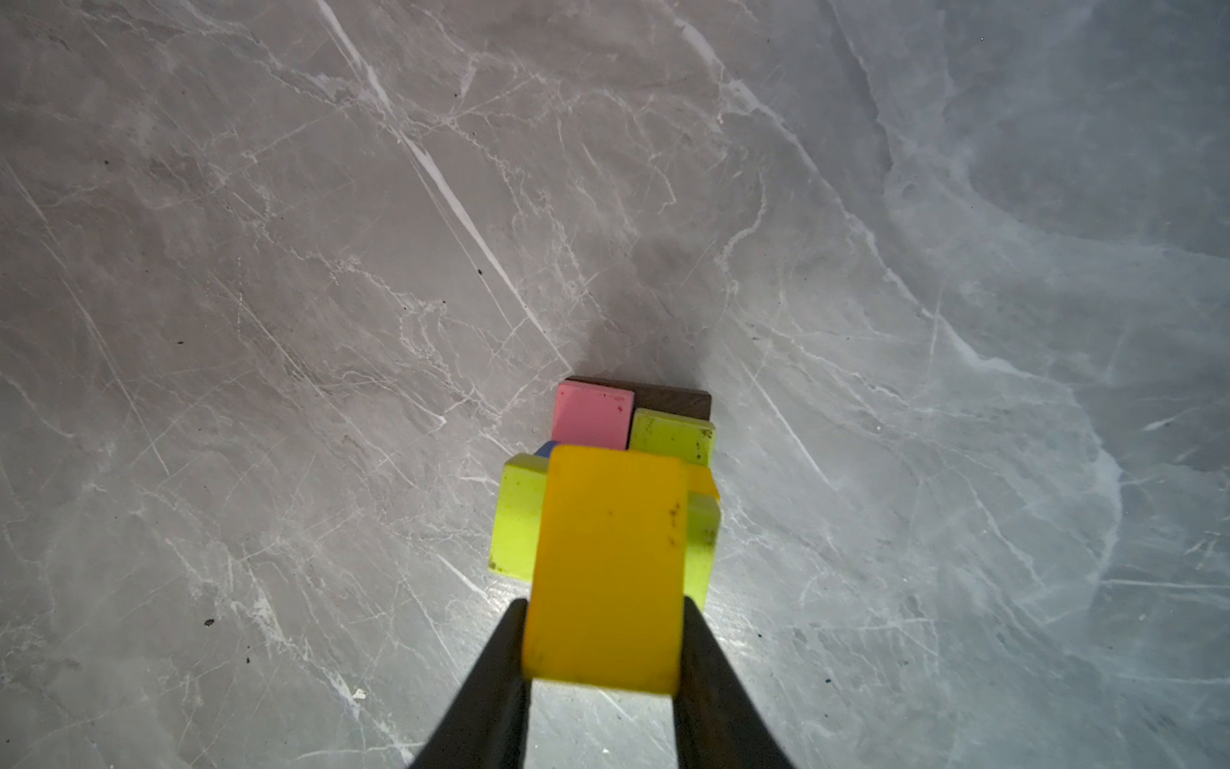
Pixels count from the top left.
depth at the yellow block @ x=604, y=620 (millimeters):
77
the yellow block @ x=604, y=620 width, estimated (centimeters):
2.7
